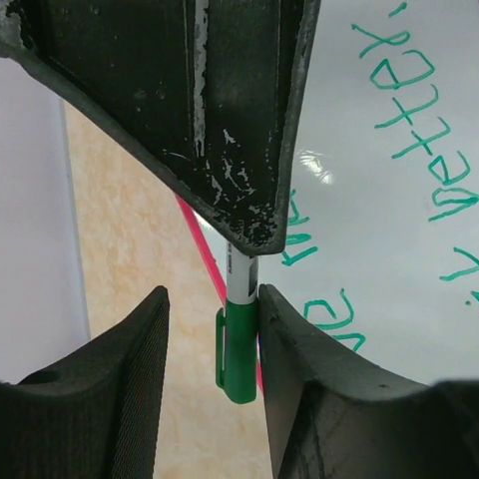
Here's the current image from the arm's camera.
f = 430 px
Operator: From the wrist camera view, how far is the marker from the fingertips?
Robot: Estimated at 1.4cm.
